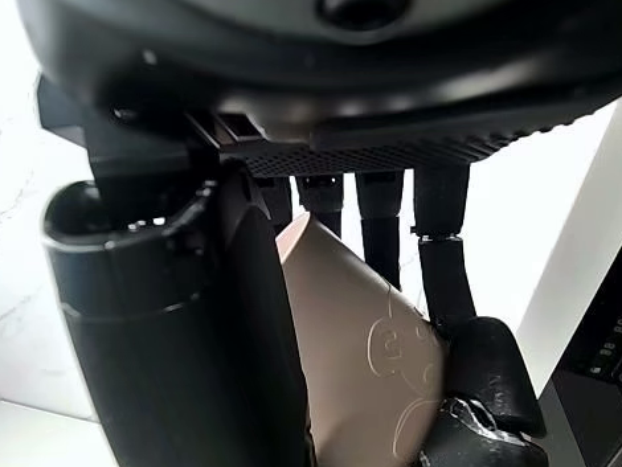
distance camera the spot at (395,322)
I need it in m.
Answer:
around 0.115 meters
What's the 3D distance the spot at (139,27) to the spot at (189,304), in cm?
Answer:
around 3.7 centimeters
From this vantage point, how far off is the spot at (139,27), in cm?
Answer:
around 5.0 centimeters
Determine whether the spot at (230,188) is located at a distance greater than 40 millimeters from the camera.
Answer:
yes
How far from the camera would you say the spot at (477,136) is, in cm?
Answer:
around 7.5 centimeters
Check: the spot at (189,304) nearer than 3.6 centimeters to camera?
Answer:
no
